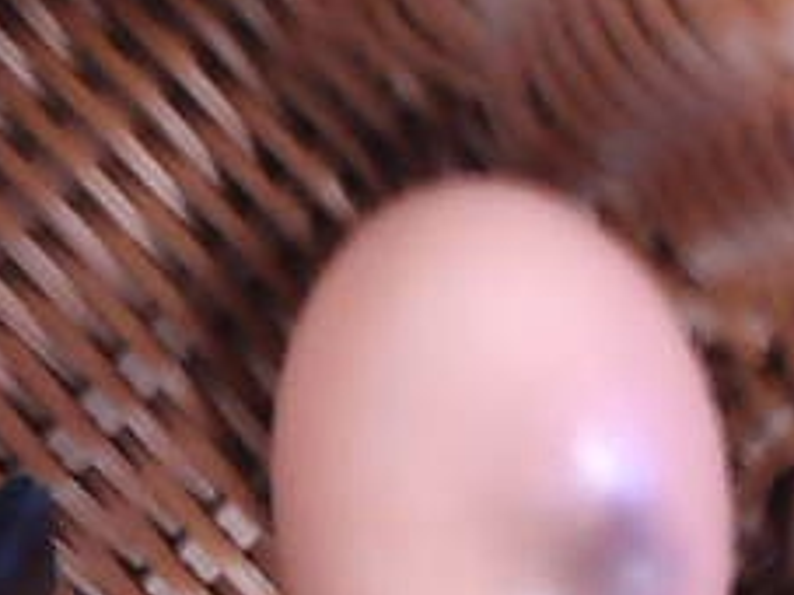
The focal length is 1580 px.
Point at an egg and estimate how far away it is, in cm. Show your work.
Pixel: (498, 463)
Endpoints: (274, 502), (729, 502)
Size in pixels = 729 - 274 = 455 px
Actual size ≈ 4.4 cm
Distance = focal length * actual size / size in pixels = 1580 * 4.4 / 455 = 15.3 cm
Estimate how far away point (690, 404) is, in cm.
15.2
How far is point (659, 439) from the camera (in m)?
0.147
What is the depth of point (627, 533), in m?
0.144
